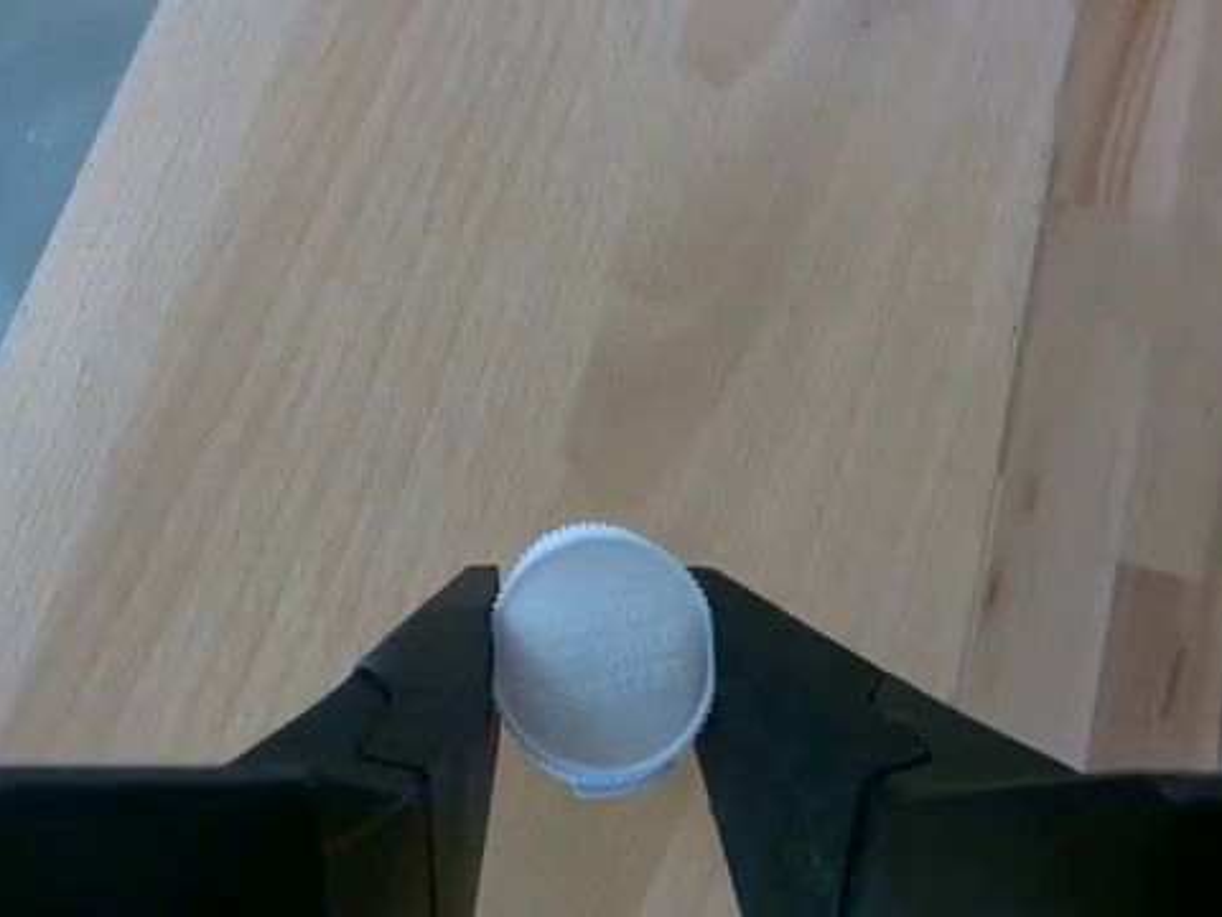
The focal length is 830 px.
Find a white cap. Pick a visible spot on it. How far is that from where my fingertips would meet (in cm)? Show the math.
Where the fingertips would meet: at (606, 610), depth ≈ 11.0 cm
White cap: at (602, 661), depth ≈ 8.9 cm
Ahead = object depth - fingertip depth = 8.9 - 11.0 = -2.1 cm
Right of the fingertips ≈ -0.2 cm
Down from the fingertips ≈ 0.2 cm
Distance = √(ahead² + right² + down²) = √((-2.1)² + (-0.2)² + 0.2²) = 2.1 cm
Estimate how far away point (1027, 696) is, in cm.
28.4
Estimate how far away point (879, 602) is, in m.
0.148
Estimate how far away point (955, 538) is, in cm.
15.0
